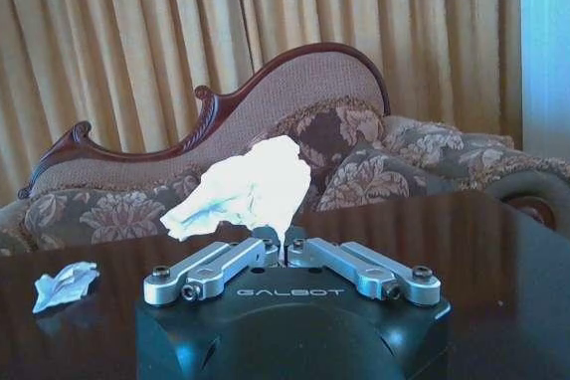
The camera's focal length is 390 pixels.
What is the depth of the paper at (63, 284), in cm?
42.9
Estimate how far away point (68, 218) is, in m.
1.474
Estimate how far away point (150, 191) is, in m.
1.565
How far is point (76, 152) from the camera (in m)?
1.725
